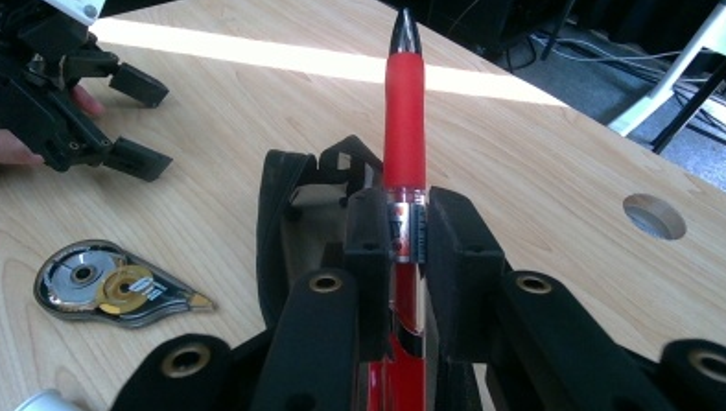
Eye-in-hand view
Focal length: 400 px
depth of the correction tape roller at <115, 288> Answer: It's 9.1 inches away.
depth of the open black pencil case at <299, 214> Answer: It's 11.5 inches away.
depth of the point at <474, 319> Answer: It's 3.1 inches away.
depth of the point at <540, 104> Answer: It's 16.6 inches away.
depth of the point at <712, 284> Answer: It's 11.5 inches away.
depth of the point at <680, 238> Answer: It's 12.5 inches away.
